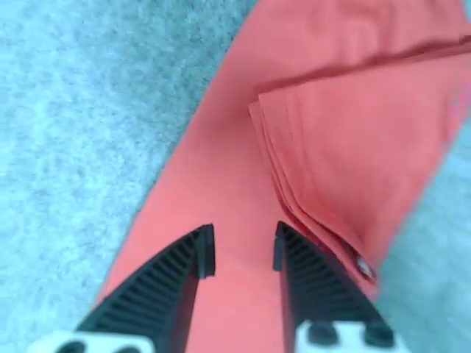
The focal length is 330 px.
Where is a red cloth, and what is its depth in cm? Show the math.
Location: (349, 84)
Edge pixels: (197, 111), (403, 216)
Size in the image = √((403 - 197)² + (216 - 111)²) = 231 px
Actual size ≈ 13.1 cm
Distance = focal length · actual size / size in the image = 330 · 13.1 / 231 = 18.7 cm
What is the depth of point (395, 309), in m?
0.201
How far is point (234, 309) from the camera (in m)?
0.217
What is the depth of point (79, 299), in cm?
23.3
